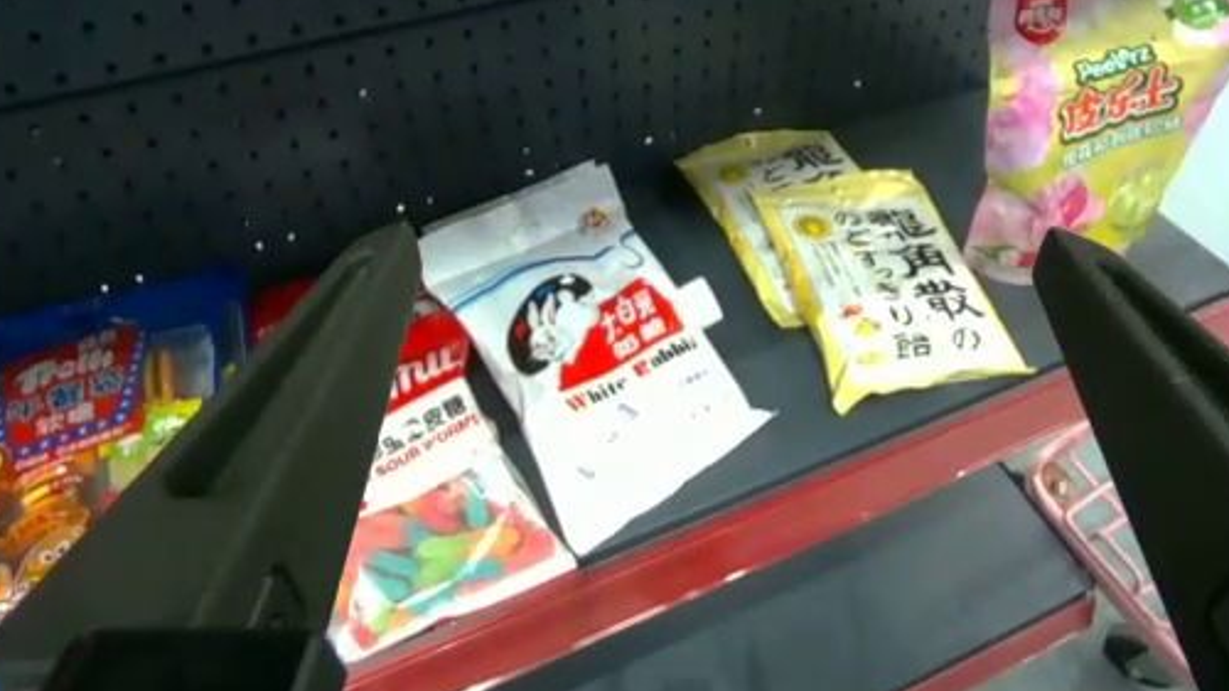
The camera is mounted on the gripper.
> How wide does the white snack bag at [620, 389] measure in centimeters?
Probably around 12.2 centimeters.
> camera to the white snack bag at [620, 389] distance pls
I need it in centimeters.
Depth: 46.9 centimeters.
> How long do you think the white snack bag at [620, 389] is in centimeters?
Looks like 21.6 centimeters.
